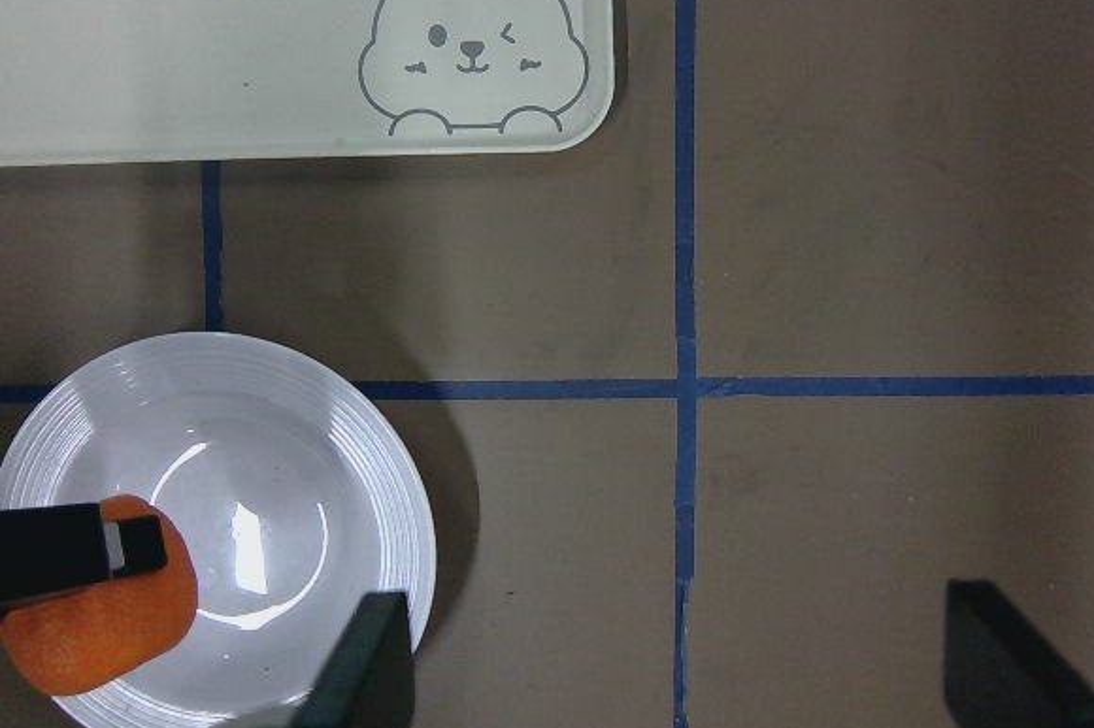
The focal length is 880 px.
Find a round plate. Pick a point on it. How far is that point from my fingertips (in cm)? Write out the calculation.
Where the fingertips would meet: pixel (672, 604), depth ≈ 16.0 cm
Round plate: pixel (287, 481), depth ≈ 45.6 cm
Forward = object depth - fingertip depth = 45.6 - 16.0 = 29.6 cm
Right of the fingertips ≈ -17.8 cm
Down from the fingertips ≈ 4.3 cm
Straight-line distance = √(forward² + right² + down²) = √(29.6² + (-17.8)² + 4.3²) = 34.8 cm
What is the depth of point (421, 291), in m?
0.454
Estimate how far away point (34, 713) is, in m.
0.471
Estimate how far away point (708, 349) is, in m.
0.455
